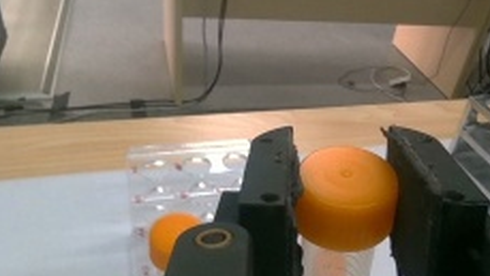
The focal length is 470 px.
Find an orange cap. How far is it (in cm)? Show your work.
Location: (347, 200)
Opposite edges: (304, 192), (393, 206)
Size in the image = √((393 - 304)² + (206 - 192)²) = 90 px
True size ≈ 1.9 cm
Depth = focal length · true size / size in the image = 470 · 1.9 / 90 = 9.9 cm
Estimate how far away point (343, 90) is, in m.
1.886
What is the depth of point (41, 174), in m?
0.378
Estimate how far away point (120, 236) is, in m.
0.317
